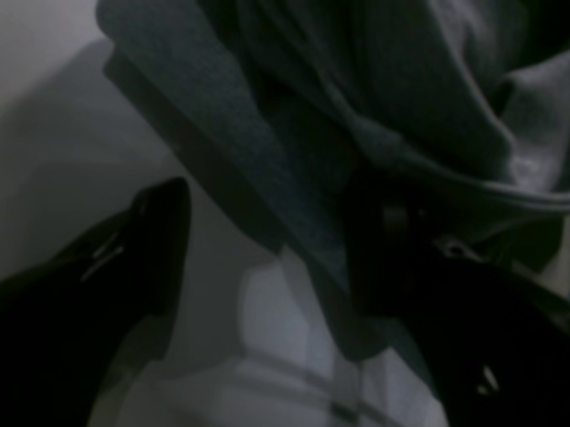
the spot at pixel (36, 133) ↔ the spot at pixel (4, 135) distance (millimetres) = 9
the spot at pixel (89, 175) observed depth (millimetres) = 105
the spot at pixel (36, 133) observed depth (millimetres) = 101
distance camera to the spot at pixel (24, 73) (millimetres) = 102
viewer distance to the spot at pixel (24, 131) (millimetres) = 99
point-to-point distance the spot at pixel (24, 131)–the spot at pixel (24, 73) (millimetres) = 20
